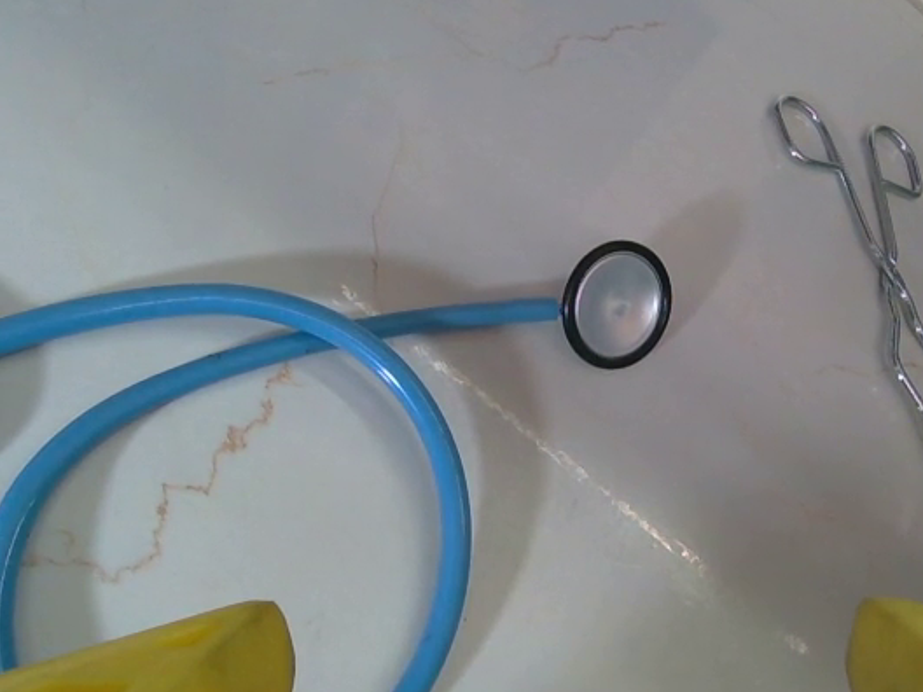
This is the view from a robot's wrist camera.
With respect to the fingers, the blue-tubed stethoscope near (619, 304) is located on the right.
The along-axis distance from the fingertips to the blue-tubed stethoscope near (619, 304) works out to 6.3 inches.
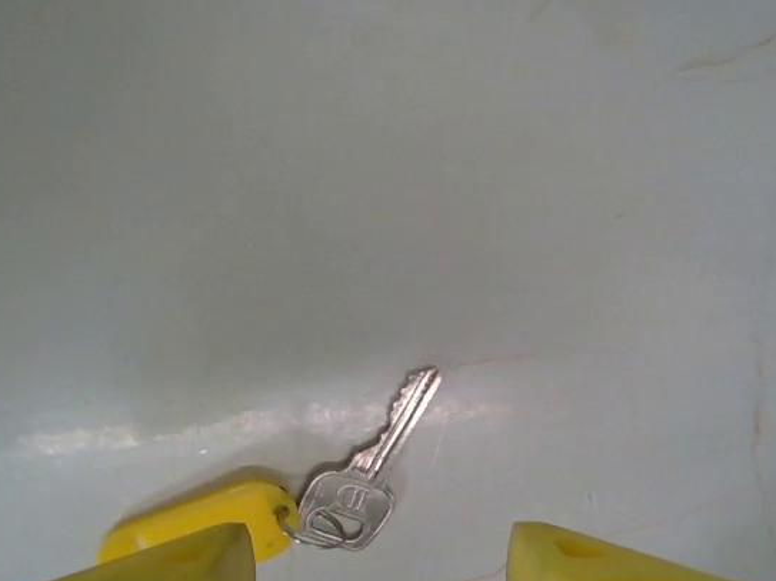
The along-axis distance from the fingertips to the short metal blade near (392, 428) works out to 1.9 inches.
